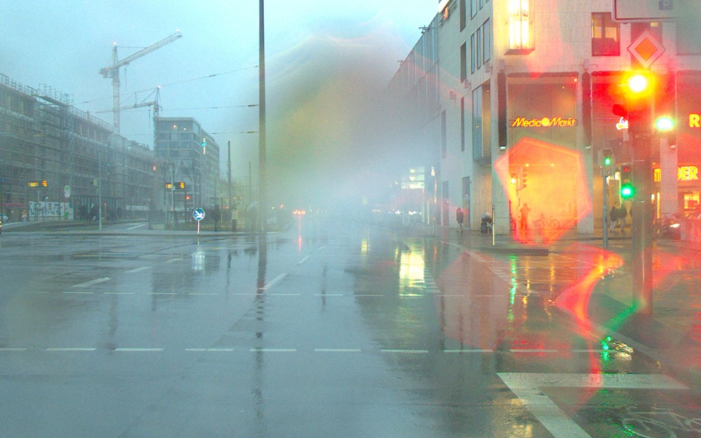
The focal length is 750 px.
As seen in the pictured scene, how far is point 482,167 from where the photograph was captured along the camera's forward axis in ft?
167

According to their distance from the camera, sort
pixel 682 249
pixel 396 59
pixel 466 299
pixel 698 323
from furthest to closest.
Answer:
pixel 396 59
pixel 466 299
pixel 682 249
pixel 698 323

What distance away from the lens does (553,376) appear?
6.83m

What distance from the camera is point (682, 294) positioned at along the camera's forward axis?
1274 centimetres

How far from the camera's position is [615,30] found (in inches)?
420

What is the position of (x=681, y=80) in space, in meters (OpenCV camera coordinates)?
(21.18, -8.44, 47.71)

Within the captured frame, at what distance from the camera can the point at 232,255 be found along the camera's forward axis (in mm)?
39565

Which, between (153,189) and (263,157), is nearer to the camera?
(153,189)

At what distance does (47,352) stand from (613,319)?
714 centimetres

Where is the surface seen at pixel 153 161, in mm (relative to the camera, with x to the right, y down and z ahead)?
(-10126, -2806, 38646)

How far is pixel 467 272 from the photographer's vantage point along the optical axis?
185ft

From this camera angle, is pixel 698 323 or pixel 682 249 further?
pixel 682 249

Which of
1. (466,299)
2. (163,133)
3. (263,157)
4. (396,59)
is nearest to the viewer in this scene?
(163,133)

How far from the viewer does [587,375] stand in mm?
6925

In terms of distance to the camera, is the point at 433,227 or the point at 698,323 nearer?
the point at 698,323

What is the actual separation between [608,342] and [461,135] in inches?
1828

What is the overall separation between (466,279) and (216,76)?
77.4 feet

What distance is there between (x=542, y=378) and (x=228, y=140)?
33979mm

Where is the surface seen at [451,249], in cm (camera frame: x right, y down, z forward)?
(789, 225, 5830)

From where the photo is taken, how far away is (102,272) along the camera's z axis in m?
16.6

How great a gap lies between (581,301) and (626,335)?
314 cm

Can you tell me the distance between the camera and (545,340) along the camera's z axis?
28.1ft

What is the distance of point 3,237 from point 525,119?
30.6 meters
